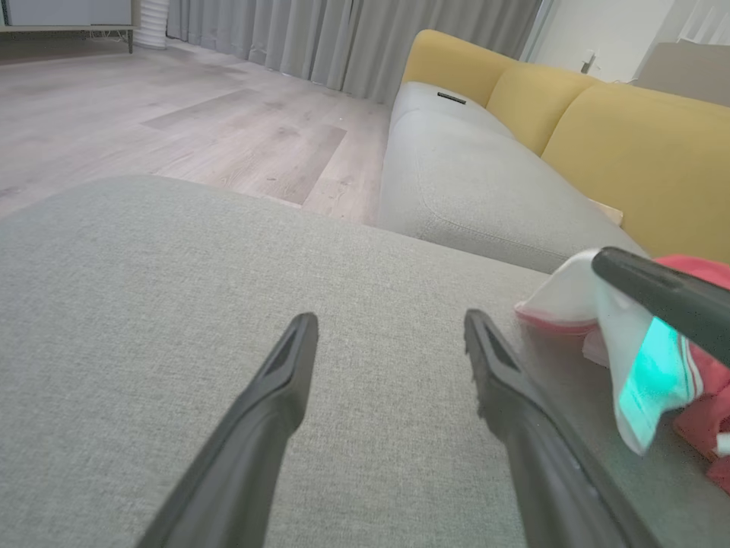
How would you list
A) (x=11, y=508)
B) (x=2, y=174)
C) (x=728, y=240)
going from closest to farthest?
(x=11, y=508), (x=728, y=240), (x=2, y=174)

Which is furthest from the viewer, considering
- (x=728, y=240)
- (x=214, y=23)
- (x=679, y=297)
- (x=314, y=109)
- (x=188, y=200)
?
(x=214, y=23)

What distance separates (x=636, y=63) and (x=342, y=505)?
211.9 cm

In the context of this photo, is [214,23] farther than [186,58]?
Yes

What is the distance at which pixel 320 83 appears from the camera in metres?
3.484

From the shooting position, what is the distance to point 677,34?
1435 mm

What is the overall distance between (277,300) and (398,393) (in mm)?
111

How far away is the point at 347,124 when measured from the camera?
246.1 centimetres

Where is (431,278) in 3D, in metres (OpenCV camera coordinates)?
(0.065, 0.004, 0.359)

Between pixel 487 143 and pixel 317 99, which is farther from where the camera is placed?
pixel 317 99

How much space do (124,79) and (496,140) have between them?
74.64 inches

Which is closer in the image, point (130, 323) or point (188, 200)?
point (130, 323)

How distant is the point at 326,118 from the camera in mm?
2446

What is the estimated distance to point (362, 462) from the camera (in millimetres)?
188

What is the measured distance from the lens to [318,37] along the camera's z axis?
130.33 inches

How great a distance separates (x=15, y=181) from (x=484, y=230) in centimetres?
117.4

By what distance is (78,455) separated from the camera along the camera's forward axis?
0.536 ft

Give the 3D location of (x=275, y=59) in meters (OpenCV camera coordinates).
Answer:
(-0.793, -1.913, 3.422)

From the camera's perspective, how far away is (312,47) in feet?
10.987

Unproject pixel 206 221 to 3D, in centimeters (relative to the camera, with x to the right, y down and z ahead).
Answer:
(-14.5, -4.8, 35.2)

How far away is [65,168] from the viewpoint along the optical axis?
43.38 inches

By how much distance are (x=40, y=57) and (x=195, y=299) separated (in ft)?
8.213

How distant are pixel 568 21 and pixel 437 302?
9.766ft
